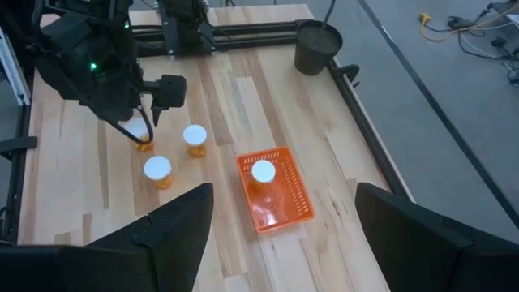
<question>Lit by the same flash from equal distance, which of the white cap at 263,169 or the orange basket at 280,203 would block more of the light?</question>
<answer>The orange basket</answer>
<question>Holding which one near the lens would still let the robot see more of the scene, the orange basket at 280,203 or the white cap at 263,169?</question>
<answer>The white cap</answer>
